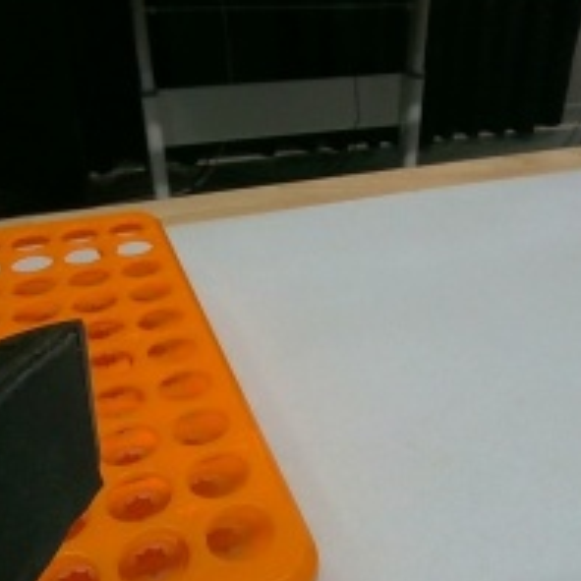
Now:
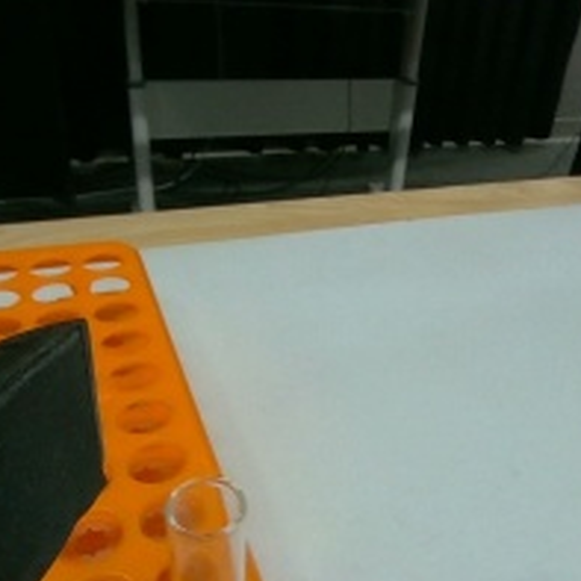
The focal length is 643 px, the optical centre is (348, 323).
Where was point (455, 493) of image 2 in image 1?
[464, 421]
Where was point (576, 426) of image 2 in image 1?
[579, 361]
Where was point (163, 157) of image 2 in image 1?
[178, 165]
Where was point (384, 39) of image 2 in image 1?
[389, 35]
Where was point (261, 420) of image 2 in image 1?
[280, 366]
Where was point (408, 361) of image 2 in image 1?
[417, 312]
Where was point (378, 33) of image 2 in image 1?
[383, 30]
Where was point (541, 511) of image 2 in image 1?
[545, 433]
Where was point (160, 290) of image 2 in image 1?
[181, 261]
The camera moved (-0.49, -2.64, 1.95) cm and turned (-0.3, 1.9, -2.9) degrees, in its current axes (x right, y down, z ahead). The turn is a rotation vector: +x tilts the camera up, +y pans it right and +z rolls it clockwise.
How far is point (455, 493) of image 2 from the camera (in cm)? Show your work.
Match in image 1: (464, 421)
Lens distortion: small
Without the rotation = (464, 421) rotated by (0.3, -1.9, 2.9) degrees = (437, 422)
Shift in y = 422 - 493 = -71 px
Pixels from centre = 422 - 323 = 99 px
Depth = (focal length × move down - pixels from centre × move ahead) / shift = (643 × (-2.64) - 99 × 1.95) / (-71) = (-1697.52 - 193.05) / (-71) = -1890.57 / (-71) = 26.6 cm
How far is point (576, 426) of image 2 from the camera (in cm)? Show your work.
Match in image 1: (579, 361)
Lens distortion: small
Without the rotation = (579, 361) rotated by (0.3, -1.9, 2.9) degrees = (553, 368)
Shift in y = 368 - 426 = -58 px
Pixels from centre = 368 - 323 = 45 px
Depth = (focal length × move down - pixels from centre × move ahead) / shift = (643 × (-2.64) - 45 × 1.95) / (-58) = (-1697.52 - 87.75) / (-58) = -1785.27 / (-58) = 30.8 cm
